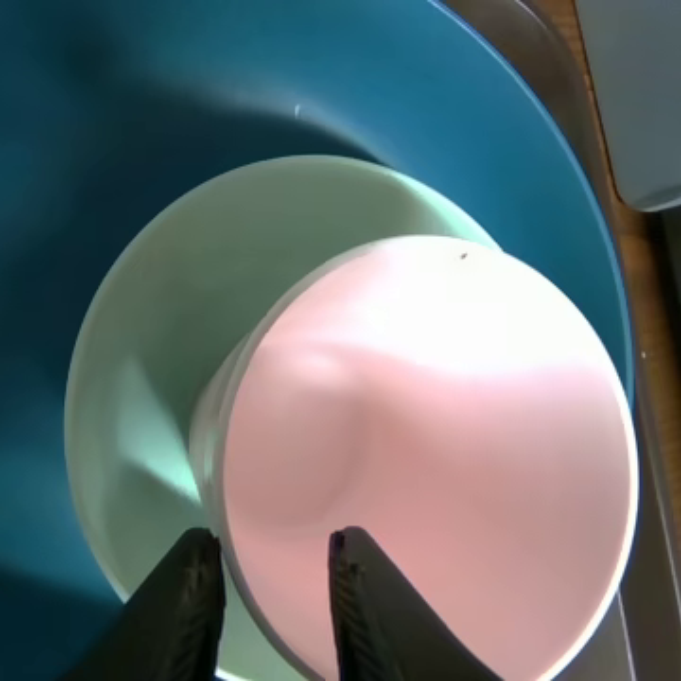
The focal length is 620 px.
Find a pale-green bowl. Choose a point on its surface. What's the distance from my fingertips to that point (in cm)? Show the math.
Where the fingertips would meet: at (263, 559), depth ≈ 9.5 cm
Pale-green bowl: at (133, 379), depth ≈ 13.5 cm
Ahead = object depth - fingertip depth = 13.5 - 9.5 = 4.0 cm
Right of the fingertips ≈ -2.9 cm
Down from the fingertips ≈ -2.6 cm
Distance = √(ahead² + right² + down²) = √(4.0² + (-2.9)² + (-2.6)²) = 5.6 cm
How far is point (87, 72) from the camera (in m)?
0.159
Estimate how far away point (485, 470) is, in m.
0.124
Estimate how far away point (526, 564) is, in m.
0.110
